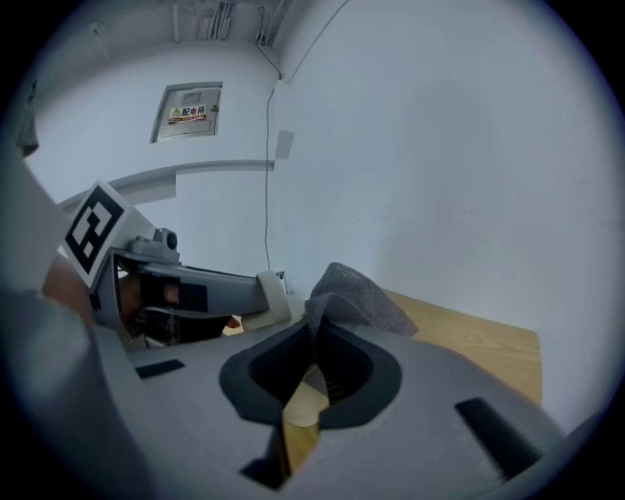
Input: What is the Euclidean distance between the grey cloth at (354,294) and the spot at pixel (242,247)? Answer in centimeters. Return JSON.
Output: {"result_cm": 97.1}
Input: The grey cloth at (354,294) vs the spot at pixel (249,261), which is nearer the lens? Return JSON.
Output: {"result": "grey cloth at (354,294)"}
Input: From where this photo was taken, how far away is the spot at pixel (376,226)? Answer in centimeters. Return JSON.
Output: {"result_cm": 45.8}
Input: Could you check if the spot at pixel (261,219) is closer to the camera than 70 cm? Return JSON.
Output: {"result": false}
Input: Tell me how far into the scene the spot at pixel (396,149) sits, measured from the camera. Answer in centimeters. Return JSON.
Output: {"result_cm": 33.8}
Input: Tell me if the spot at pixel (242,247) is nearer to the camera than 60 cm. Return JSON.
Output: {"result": false}
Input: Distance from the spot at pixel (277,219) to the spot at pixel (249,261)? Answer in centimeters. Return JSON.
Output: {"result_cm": 36.0}
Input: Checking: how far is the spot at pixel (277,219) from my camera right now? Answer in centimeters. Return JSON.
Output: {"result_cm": 104.2}
